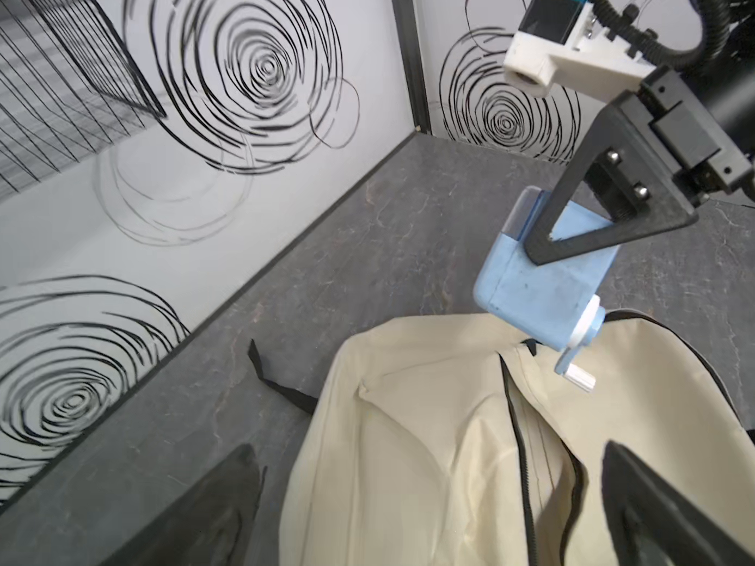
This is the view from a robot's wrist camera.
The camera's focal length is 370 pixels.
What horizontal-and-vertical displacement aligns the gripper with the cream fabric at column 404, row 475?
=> Aiming the tool tip at the cream fabric without moving forward requires 0.9 inches to the left and 8.1 inches down.
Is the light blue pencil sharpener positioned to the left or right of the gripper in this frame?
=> To reach the light blue pencil sharpener, the hand has to go right.
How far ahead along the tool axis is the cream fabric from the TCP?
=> Along the tool axis, the cream fabric sits beyond the tool tip by 5.1 inches.
